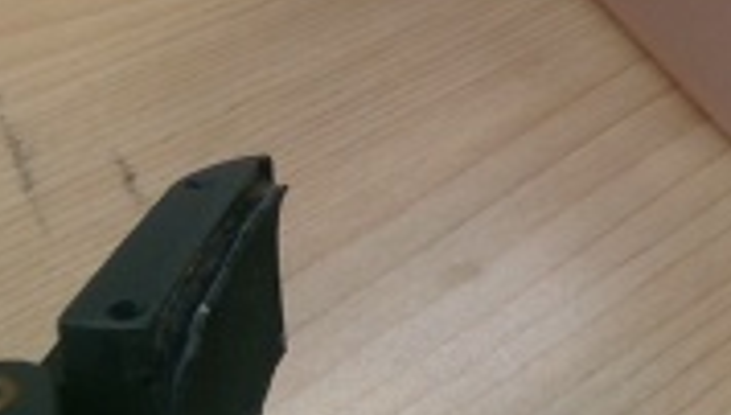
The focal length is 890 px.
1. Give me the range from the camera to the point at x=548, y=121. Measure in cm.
Roughly 20.6 cm.
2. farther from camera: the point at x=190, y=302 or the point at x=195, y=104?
The point at x=195, y=104.
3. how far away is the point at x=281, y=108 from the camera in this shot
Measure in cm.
Roughly 21.4 cm.
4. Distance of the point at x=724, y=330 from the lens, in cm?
Roughly 18.3 cm.
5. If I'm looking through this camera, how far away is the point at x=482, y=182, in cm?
Roughly 20.2 cm.
